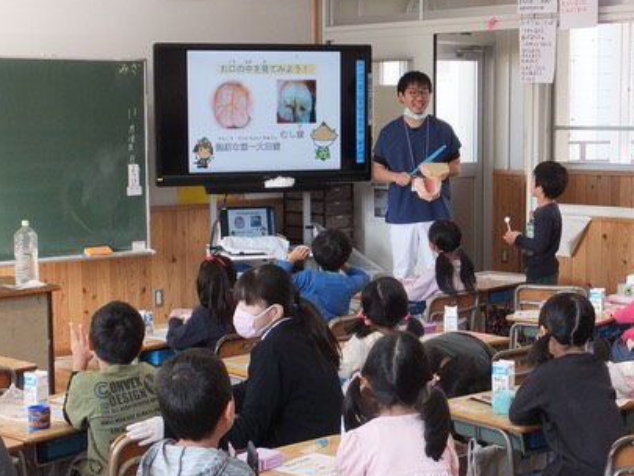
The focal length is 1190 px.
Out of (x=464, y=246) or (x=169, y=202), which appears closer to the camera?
(x=169, y=202)

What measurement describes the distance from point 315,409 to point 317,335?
10.7 inches

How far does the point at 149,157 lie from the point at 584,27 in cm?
347

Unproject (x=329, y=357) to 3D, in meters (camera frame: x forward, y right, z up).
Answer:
(4.44, 0.05, -0.45)

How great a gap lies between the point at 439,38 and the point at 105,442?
7300mm

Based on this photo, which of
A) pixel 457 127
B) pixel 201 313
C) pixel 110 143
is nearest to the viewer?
pixel 201 313

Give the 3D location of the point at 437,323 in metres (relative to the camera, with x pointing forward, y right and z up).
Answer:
(7.32, 0.74, -0.53)

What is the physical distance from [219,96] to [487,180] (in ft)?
11.4

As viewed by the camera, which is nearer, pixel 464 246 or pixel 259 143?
pixel 259 143

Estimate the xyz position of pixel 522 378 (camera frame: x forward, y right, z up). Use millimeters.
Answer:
(5374, 928, -634)

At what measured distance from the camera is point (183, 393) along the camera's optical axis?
312 centimetres

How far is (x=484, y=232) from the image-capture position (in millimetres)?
11685

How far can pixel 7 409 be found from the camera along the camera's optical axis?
4903mm

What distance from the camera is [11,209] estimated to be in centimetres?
856

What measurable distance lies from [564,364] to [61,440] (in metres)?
1.93

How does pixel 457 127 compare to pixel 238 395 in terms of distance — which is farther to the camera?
pixel 457 127

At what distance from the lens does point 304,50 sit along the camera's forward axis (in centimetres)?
948

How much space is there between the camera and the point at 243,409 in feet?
14.3

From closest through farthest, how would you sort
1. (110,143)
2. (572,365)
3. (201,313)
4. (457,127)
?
(572,365)
(201,313)
(110,143)
(457,127)

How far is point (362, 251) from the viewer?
10.7 meters

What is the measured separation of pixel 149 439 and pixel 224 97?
18.0 feet

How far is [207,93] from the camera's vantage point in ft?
30.2

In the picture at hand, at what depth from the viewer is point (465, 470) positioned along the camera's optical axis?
16.7 ft
